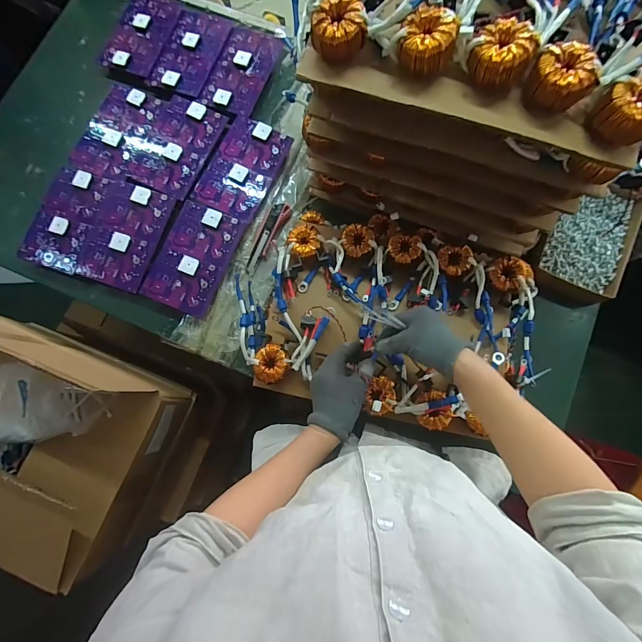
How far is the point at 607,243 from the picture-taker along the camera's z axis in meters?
0.63

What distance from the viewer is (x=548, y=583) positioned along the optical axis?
246mm

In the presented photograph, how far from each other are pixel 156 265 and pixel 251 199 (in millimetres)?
218

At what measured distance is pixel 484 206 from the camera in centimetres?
54.1

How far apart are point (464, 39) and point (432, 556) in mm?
498

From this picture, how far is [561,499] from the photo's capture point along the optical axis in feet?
1.10

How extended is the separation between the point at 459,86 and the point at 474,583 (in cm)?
47.4

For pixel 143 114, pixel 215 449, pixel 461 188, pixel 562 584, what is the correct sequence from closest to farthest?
1. pixel 562 584
2. pixel 461 188
3. pixel 143 114
4. pixel 215 449

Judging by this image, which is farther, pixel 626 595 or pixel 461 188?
pixel 461 188

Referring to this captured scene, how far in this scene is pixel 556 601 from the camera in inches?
9.16

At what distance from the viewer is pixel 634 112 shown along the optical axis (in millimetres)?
349

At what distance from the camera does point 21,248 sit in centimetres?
65.6

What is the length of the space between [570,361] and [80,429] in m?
0.84

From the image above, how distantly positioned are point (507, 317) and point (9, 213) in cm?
97.6

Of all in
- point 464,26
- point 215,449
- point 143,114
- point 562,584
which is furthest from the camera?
point 215,449

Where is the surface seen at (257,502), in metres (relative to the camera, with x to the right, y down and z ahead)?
(-0.072, 0.202, 0.385)

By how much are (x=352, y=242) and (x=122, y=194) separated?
1.504ft

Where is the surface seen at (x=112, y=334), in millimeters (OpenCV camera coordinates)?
(-553, 35, 910)

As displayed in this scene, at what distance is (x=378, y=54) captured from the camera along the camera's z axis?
1.328 ft

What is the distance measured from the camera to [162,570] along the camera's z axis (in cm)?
30.2

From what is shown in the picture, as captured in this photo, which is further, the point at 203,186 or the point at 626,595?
the point at 203,186

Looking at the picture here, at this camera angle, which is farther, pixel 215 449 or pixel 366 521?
pixel 215 449

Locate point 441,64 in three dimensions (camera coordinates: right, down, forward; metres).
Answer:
(0.131, -0.280, 0.379)
